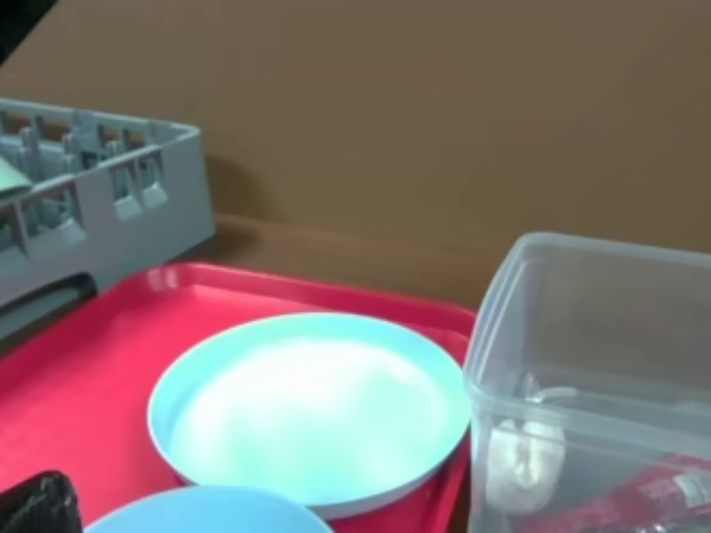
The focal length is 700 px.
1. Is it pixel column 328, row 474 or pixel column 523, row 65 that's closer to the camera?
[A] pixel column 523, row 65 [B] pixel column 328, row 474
B
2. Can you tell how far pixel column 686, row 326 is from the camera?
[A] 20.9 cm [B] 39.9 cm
B
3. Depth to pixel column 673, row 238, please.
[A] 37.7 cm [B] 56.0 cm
B
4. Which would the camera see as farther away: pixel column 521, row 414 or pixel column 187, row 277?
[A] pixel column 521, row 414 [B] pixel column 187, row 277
B
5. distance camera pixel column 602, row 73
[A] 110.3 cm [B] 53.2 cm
B
